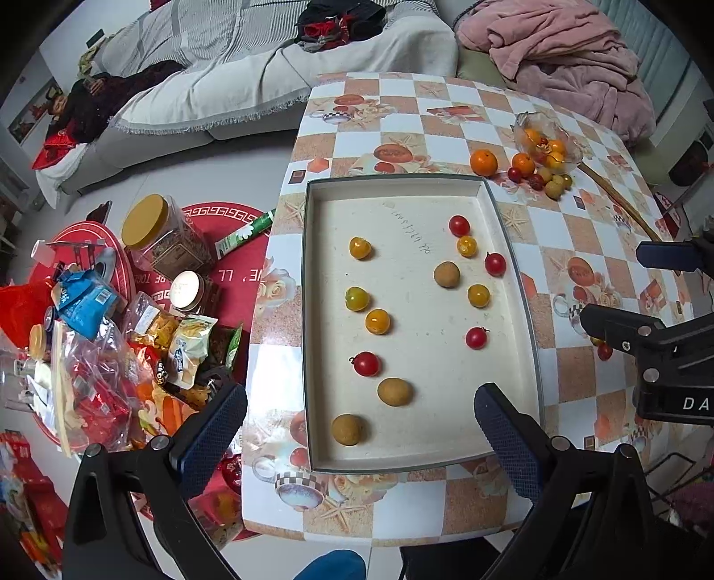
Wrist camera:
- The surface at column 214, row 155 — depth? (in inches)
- It's roughly 44.6 in from the lens.
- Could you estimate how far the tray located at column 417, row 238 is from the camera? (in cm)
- The camera is 28.6 cm from the tray located at column 417, row 238.
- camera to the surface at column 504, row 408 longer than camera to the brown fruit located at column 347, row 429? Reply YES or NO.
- NO
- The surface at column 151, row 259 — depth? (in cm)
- Close to 37.1 cm.
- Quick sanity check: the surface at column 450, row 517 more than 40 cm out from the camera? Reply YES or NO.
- NO
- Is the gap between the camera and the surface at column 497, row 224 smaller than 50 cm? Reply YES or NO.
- YES
